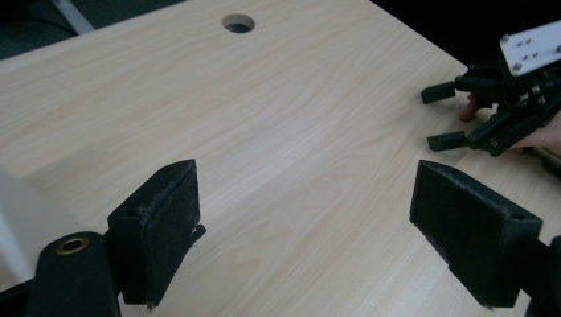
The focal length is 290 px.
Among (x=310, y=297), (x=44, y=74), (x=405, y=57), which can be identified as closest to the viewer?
(x=310, y=297)

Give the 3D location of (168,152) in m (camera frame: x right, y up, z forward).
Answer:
(-0.119, 0.007, 0.304)

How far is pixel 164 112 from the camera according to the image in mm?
328

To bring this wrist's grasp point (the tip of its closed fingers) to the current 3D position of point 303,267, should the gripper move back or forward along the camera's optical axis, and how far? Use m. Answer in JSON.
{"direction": "forward", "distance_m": 0.154}

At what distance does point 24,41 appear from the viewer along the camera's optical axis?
49.74 inches

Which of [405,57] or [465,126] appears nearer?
[465,126]

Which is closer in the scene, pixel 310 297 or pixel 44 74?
pixel 310 297

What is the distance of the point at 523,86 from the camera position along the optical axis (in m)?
0.296

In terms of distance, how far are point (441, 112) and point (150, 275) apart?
1.417 ft

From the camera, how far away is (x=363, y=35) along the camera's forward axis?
0.463 metres

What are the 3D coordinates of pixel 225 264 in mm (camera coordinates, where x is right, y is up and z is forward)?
(-50, -95, 258)

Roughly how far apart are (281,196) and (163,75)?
0.211 meters

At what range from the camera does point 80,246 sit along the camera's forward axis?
62 mm

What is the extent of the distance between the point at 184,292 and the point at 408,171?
273 mm

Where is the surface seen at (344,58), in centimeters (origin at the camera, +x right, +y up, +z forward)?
(9.5, 14.9, 42.7)

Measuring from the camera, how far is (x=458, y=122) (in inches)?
15.67

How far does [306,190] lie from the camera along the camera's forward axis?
0.307m

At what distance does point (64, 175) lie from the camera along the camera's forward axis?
0.903ft

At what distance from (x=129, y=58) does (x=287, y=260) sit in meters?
0.312

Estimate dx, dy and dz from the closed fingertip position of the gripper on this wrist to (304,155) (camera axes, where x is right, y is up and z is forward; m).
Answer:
(0.018, 0.012, 0.216)

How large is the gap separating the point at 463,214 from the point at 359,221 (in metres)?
0.231

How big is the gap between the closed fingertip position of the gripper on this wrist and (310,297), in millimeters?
184

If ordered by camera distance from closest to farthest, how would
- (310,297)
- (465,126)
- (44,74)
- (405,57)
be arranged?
(310,297), (44,74), (465,126), (405,57)

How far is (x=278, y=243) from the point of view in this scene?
0.899 ft

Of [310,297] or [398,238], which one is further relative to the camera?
[398,238]

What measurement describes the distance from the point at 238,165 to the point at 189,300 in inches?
5.33

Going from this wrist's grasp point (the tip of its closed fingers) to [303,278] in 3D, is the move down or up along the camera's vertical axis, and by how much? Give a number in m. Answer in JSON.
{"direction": "down", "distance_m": 0.102}
